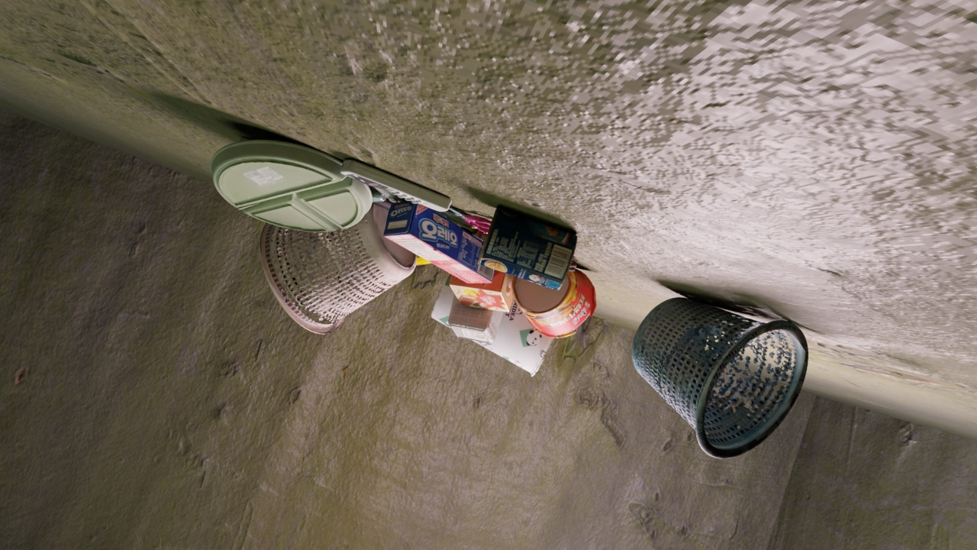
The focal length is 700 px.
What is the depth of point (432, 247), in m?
1.036
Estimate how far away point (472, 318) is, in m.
1.267
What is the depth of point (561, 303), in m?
1.185
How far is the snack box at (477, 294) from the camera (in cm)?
123.0
